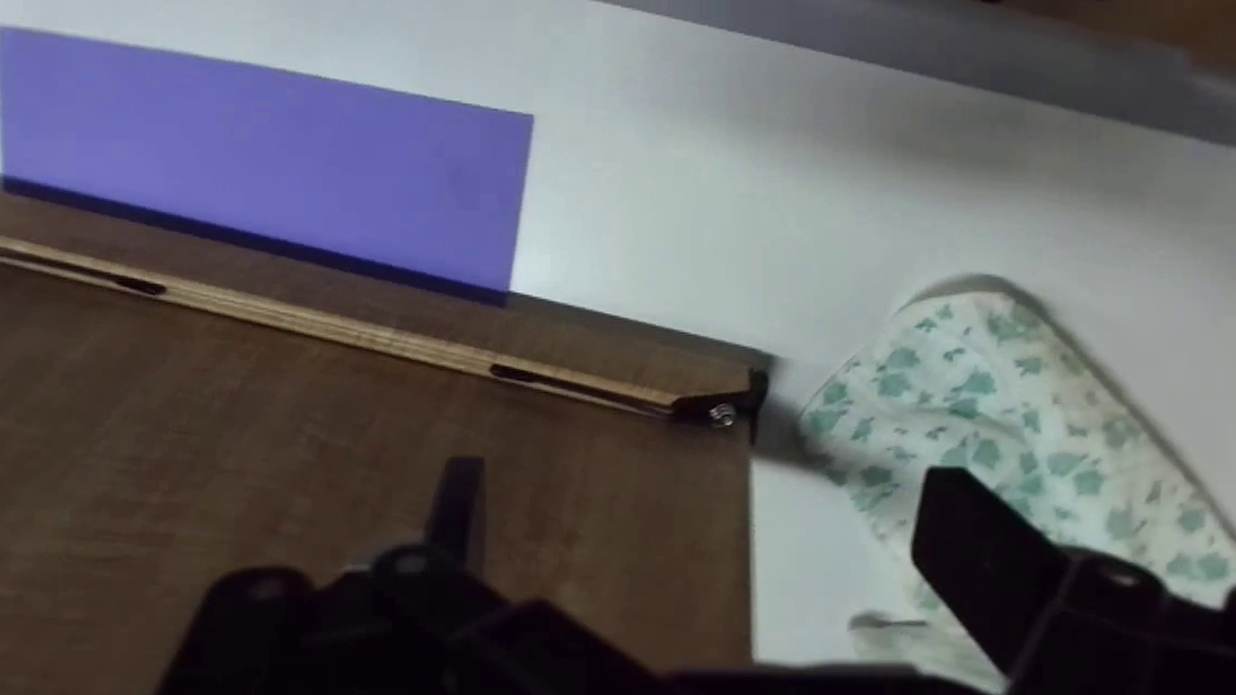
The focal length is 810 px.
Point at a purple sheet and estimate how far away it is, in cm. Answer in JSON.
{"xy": [362, 171], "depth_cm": 39.1}
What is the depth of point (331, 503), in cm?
30.2
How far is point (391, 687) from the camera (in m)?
0.116
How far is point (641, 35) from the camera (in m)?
0.361
